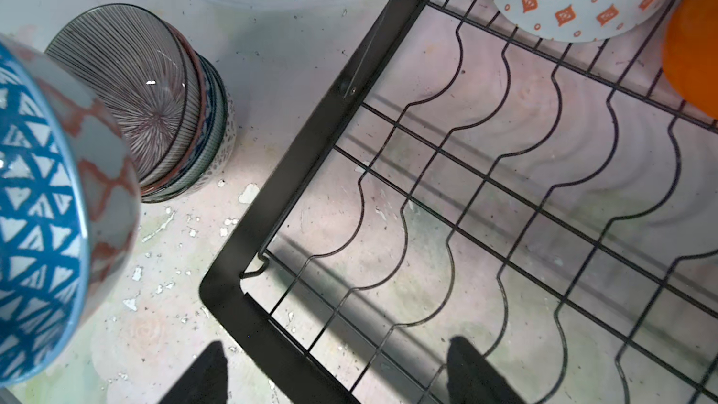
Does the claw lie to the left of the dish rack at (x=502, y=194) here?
yes
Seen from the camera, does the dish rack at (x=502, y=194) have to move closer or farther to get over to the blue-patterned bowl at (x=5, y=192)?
closer
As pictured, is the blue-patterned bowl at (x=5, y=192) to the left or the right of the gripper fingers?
left
